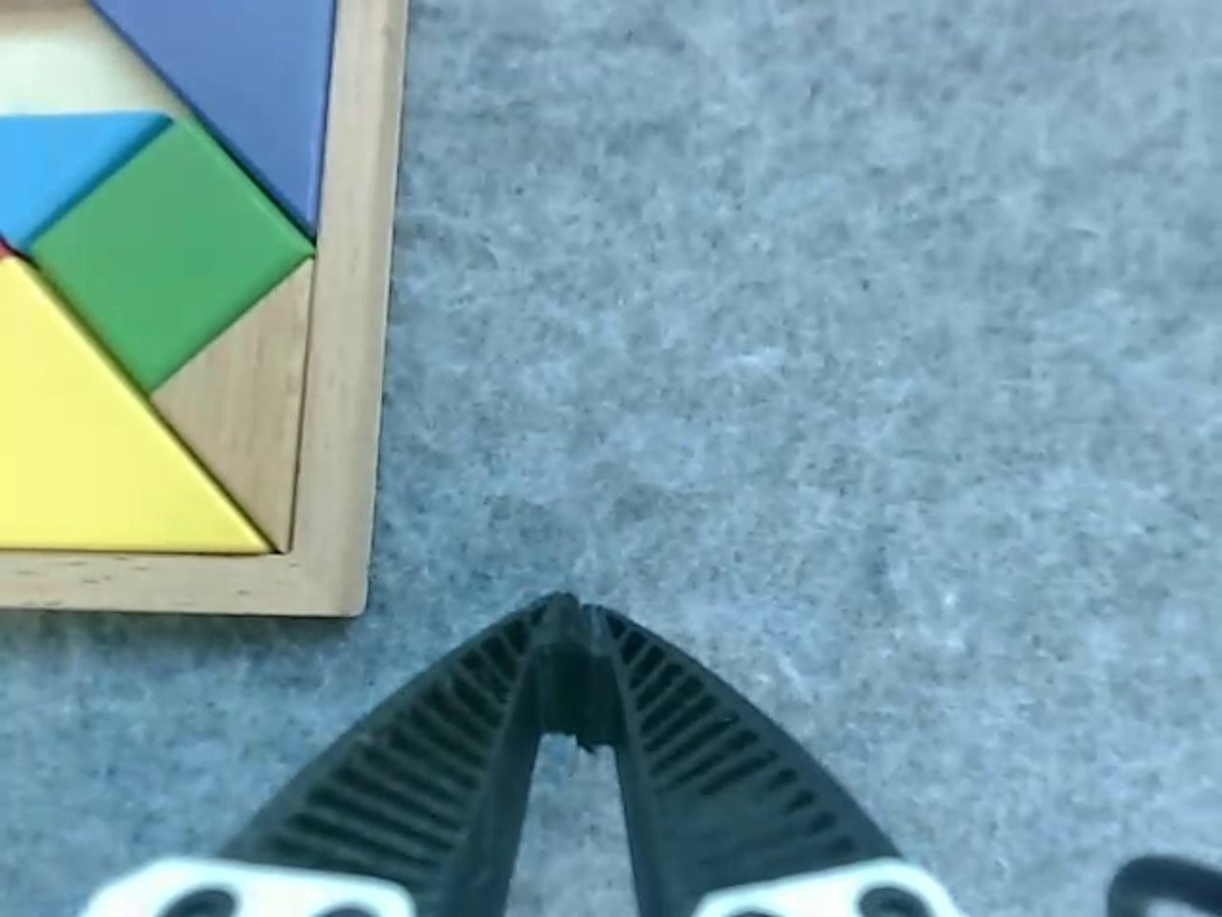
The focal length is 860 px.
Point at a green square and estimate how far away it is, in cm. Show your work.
Position in the image: (170, 249)
Edge pixels: (84, 321), (248, 180)
Apparent size = √((248 - 84)² + (321 - 180)²) = 216 px
True size ≈ 3.5 cm
Depth = focal length × true size / apparent size = 860 × 3.5 / 216 = 13.9 cm
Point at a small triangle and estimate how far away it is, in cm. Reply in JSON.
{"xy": [237, 411], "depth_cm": 13.8}
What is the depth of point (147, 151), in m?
0.144
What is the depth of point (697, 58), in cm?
15.3
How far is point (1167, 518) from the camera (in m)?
0.137
